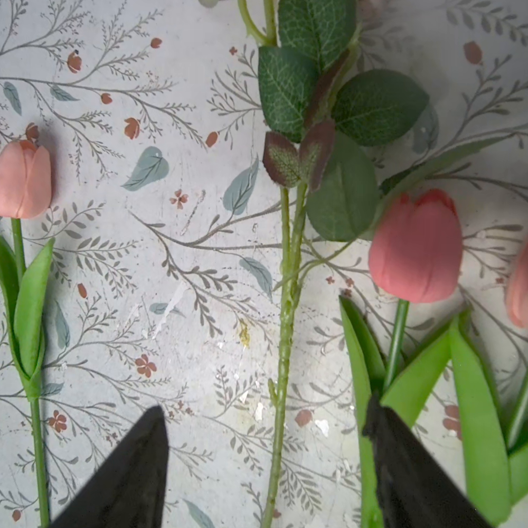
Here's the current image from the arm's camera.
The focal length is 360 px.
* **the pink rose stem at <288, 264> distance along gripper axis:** 3 inches.
